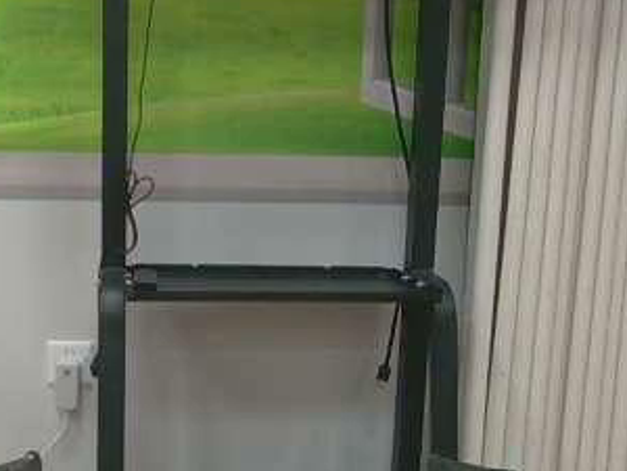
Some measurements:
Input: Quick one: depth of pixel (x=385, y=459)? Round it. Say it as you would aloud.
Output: one hundred fifty-eight centimetres
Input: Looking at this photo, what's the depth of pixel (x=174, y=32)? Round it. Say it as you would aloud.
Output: one hundred forty-two centimetres
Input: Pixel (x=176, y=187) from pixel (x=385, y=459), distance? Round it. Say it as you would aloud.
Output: sixty-five centimetres
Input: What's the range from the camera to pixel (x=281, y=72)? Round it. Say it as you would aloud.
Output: one hundred forty-six centimetres
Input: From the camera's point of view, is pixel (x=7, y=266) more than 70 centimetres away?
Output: yes
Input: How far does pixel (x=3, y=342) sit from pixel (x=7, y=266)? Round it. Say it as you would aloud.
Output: fourteen centimetres
